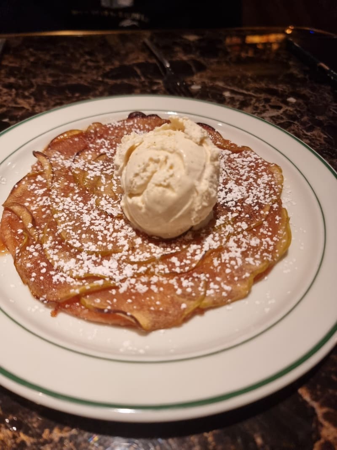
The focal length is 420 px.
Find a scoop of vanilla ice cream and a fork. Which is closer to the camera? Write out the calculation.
Scoop of vanilla ice cream: pixel (168, 177), depth ~ 23.3 cm
Fork: pixel (169, 74), depth ~ 38.9 cm
Depths: 23.3 < 38.9
Closer: scoop of vanilla ice cream
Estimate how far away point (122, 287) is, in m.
0.23
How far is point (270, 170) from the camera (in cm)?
28.1
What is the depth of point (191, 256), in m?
0.24
